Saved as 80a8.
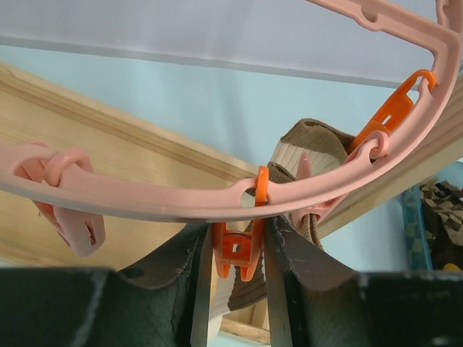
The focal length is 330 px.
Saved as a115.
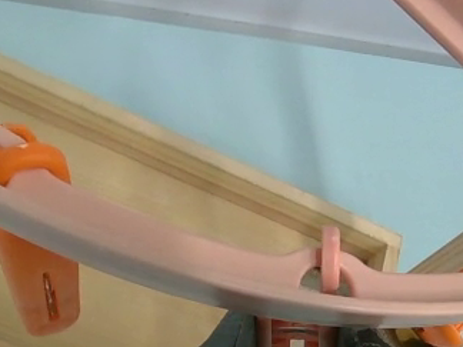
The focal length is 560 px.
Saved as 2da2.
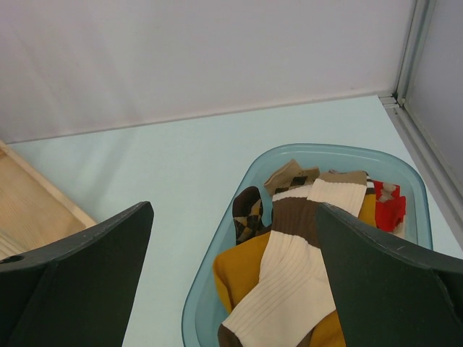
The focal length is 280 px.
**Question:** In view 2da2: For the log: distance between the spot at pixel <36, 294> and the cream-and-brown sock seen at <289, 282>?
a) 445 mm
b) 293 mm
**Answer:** b)

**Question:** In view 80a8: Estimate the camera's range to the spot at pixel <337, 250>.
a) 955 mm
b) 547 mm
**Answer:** b)

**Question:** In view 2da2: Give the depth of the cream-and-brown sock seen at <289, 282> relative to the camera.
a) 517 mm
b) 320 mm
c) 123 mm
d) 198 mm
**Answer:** b)

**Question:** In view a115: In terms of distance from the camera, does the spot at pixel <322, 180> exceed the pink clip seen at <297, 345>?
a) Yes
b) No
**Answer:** a)

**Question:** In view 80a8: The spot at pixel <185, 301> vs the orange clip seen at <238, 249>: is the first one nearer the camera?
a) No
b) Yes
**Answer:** b)

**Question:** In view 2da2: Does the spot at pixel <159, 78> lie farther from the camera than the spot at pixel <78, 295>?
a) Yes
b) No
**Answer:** a)

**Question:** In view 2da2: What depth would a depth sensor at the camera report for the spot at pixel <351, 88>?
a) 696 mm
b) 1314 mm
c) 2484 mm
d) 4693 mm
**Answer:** a)

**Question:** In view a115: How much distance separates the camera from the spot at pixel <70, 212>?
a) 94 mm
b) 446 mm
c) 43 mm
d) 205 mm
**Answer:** a)

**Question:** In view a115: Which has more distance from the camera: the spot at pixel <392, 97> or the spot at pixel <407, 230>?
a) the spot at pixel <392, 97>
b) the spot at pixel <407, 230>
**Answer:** a)

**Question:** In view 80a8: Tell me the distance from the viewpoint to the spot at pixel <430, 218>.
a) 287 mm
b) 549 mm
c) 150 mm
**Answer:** b)

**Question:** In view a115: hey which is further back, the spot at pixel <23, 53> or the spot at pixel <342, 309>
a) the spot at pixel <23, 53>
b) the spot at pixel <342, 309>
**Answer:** a)

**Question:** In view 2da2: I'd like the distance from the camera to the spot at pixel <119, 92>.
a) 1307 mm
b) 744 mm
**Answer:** b)

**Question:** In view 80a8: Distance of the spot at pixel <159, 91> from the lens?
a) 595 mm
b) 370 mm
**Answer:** a)

